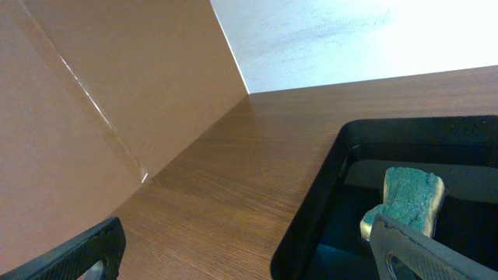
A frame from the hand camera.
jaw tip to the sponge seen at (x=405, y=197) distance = 9 inches
